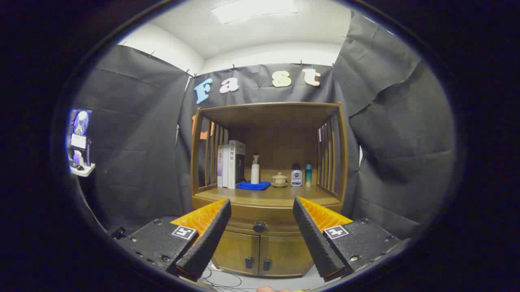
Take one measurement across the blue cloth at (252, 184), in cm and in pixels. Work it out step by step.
True span ≈ 14.8 cm
Edge pixels: (238, 184), (268, 186)
Span in pixels = √((268 − 238)² + (186 − 184)²) = 30 px
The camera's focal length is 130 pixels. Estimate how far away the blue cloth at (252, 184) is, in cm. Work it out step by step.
Depth = focal length × true span / span in pixels = 130 × 14.8 / 30 = 64.1 cm
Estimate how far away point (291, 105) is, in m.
0.443
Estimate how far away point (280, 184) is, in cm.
62.4
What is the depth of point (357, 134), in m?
0.848
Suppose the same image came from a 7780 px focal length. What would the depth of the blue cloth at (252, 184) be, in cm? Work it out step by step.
Depth = focal length × true span / span in pixels = 7780 × 14.8 / 30 = 3838.1 cm
